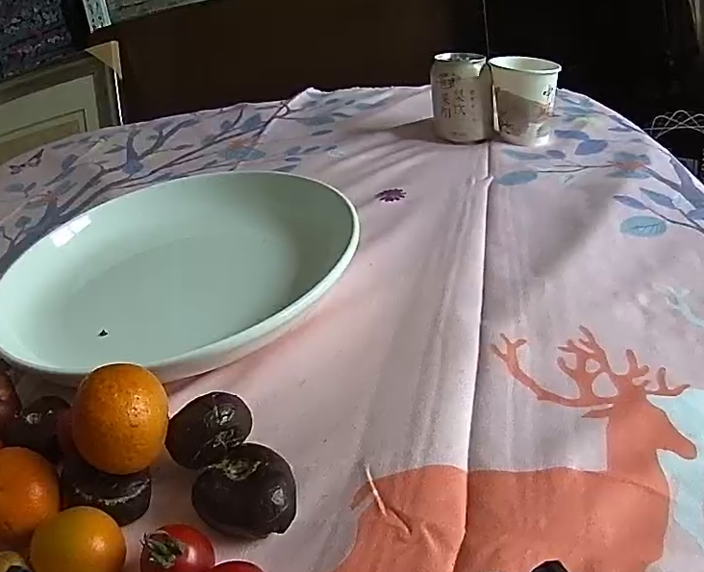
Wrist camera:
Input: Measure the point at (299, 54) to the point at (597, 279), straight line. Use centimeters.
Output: 113.4
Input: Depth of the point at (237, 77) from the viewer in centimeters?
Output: 134.9
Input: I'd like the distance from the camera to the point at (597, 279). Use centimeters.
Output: 36.2
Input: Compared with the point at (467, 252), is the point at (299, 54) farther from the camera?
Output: Yes
